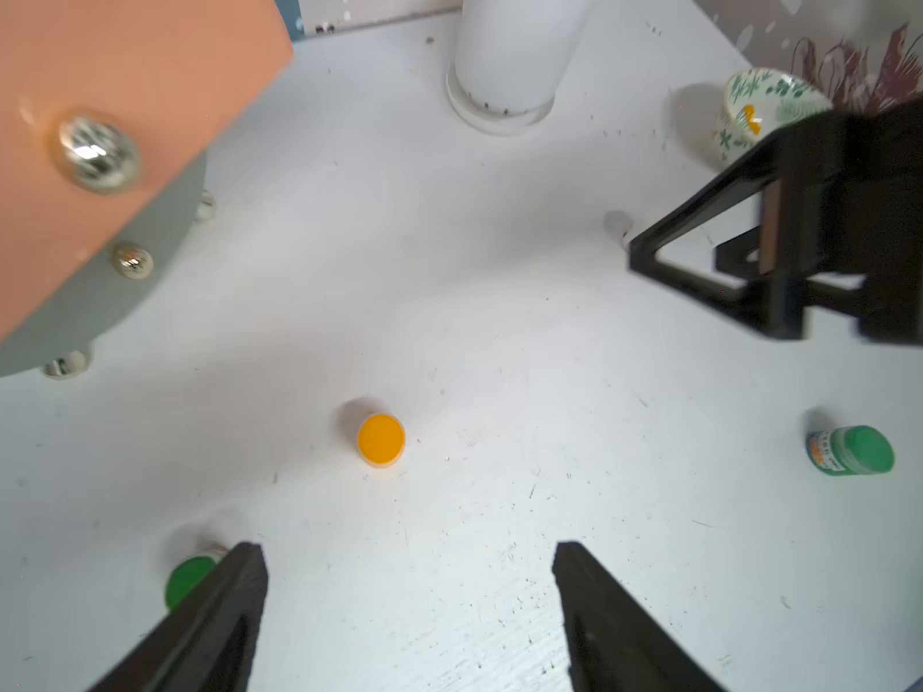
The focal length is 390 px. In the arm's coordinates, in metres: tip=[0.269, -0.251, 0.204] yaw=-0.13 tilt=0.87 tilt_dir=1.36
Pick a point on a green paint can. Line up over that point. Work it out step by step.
Green paint can: pixel (851, 450)
Spot straight below the gripper: (385, 529)
Gap right in the picture ~ 0.349 m
Gap up in the picture ~ 0.049 m
Picture right, in the arm's axes = (cos(yaw), sin(yaw)) = (cos(-0.13), sin(-0.13)) = (0.992, -0.130)
Picture up, in the arm's axes = (-sin(yaw), cos(yaw)) = (0.130, 0.992)
Move = gap right * picture right + gap up * picture up = 0.349 * (0.992, -0.130) + 0.049 * (0.130, 0.992) = (0.353, 0.003) m
New position = tip + move = (0.269, -0.251) + (0.353, 0.003) = (0.622, -0.248) m
Length of the move = sqrt(0.353**2 + 0.003**2) = 0.353 m
Lined up to begin with (within 0.02 m)? 0.353 >= 0.02, so no
